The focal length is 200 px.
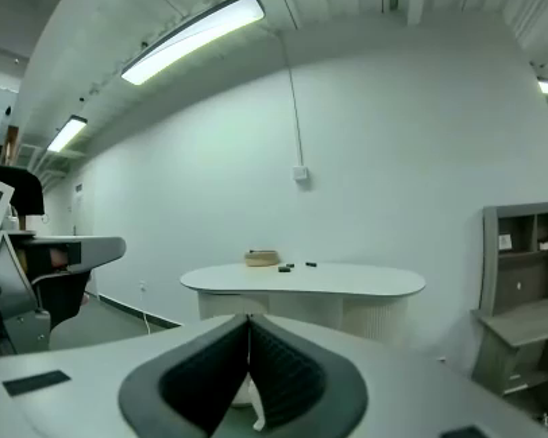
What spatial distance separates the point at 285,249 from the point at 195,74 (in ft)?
6.013

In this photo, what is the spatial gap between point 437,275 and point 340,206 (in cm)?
71.8

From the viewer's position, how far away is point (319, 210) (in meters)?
1.271

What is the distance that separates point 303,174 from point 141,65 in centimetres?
139.5

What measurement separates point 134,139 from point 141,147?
211mm

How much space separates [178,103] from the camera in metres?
1.687

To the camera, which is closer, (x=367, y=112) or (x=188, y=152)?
(x=367, y=112)

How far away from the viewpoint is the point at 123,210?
77.55 inches

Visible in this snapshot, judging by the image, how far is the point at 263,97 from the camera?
1393 mm

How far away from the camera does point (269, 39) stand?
4.503 feet

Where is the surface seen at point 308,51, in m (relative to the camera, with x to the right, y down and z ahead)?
(0.289, -1.252, 1.272)

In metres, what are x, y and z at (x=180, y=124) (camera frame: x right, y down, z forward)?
(-0.865, -0.885, 1.671)

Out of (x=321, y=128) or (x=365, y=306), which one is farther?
(x=321, y=128)

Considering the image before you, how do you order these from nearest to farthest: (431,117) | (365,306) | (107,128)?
(365,306), (431,117), (107,128)

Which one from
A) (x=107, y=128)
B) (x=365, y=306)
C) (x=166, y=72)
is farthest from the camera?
(x=107, y=128)

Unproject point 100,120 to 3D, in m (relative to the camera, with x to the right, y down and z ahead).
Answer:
(-2.290, -1.313, 1.988)

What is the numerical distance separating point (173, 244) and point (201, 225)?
0.378m

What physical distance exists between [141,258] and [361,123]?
7.489 ft

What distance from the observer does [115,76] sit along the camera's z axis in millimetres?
1381

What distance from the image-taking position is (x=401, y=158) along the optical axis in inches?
43.39

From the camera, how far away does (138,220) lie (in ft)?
6.116

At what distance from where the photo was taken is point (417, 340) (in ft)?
3.437

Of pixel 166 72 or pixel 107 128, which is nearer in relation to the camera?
pixel 166 72
